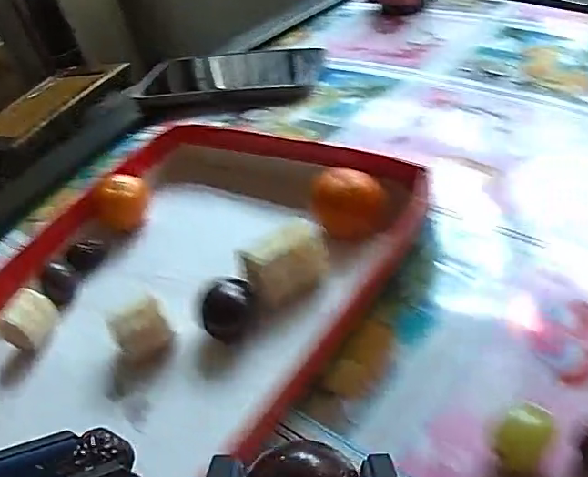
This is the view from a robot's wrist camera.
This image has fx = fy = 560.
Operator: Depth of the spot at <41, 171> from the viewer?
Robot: 17.7 in.
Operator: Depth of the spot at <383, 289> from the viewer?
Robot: 10.4 in.
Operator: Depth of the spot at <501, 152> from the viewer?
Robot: 13.0 in.
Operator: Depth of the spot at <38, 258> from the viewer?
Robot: 12.8 in.
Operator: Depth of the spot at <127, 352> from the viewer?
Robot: 9.8 in.
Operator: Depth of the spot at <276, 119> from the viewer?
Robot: 16.6 in.
